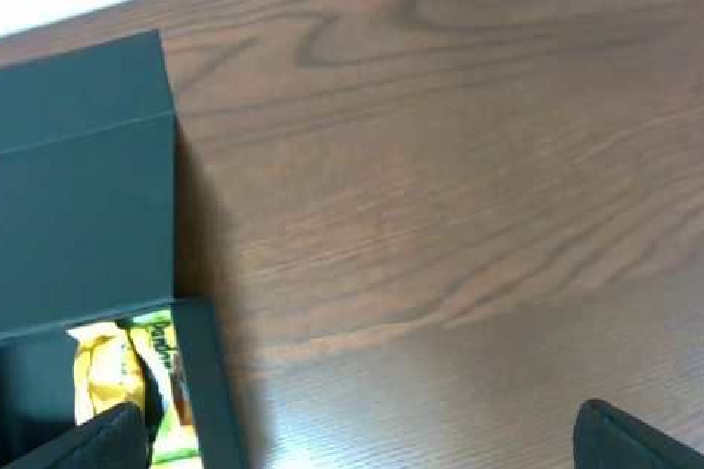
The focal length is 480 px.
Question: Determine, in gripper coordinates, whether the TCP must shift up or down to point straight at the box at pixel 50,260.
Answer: In the gripper's own frame, the vertical direction toward the box at pixel 50,260 is down.

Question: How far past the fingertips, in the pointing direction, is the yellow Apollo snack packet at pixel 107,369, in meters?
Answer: Approx. 0.23 m.

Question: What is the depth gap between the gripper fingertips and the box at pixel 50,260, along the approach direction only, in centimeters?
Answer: 25 cm ahead.

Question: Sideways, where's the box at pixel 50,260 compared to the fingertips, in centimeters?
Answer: Should be 23 cm to the left.

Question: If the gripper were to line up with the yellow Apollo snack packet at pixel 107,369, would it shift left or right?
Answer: For the yellow Apollo snack packet at pixel 107,369, it's left.

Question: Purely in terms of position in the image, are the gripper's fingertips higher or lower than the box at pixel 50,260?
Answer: The gripper's fingertips are lower in the image.

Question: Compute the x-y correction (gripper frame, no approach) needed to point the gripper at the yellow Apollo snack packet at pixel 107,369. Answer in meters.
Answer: The in-plane displacement from the gripper axis to the yellow Apollo snack packet at pixel 107,369 amounts to 0.19 m to the left and 0.16 m down.

